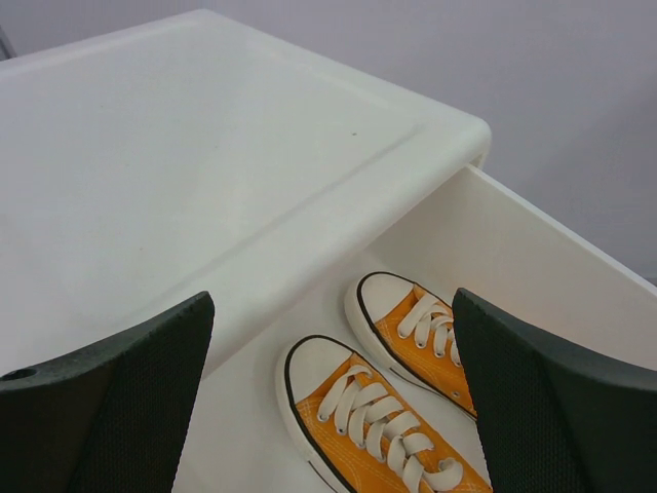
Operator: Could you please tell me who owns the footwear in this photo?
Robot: Sorry, I can't tell from the photo.
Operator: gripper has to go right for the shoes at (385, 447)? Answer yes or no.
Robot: yes
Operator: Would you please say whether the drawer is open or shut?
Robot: It's open.
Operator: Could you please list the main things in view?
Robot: Two orange sneakers, a white drawer unit, dark gripper fingers.
